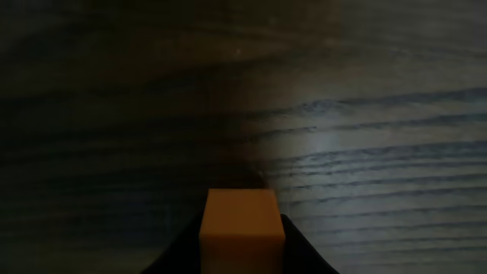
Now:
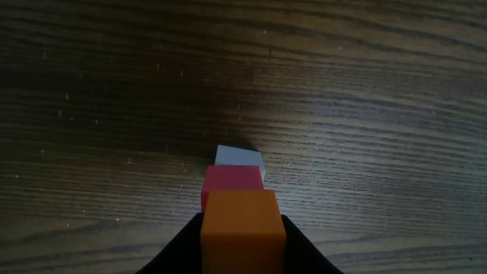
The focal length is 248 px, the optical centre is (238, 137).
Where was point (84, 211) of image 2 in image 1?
[273, 21]
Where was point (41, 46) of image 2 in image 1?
out of view
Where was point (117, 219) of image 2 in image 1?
[329, 43]
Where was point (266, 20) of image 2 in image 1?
out of view
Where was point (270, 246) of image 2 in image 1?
on the gripper
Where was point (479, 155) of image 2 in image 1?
out of view
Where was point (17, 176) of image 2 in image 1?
out of view
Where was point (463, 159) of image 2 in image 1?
out of view
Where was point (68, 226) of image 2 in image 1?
[237, 55]
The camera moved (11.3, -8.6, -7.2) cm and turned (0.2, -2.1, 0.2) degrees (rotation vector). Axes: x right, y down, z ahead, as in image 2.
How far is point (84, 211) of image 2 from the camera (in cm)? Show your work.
Match in image 1: (273, 21)
Lens distortion: small
With the camera's turn undone = (273, 21) rotated by (-0.2, 2.1, -0.2) degrees = (282, 21)
Parallax in x = 282 − 84 = 198 px
Pixels from centre = 282 − 238 = 44 px
Depth = (focal length × move right − pixels from centre × move ahead) / parallax = (248 × 11.3 − 44 × (-7.2)) / 198 = (2802.4 − (-316.8)) / 198 = 3119.2 / 198 = 15.8 cm
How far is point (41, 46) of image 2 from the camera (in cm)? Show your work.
Match in image 1: out of view, so can't triangulate
Depth by eye ≈ 12.9 cm
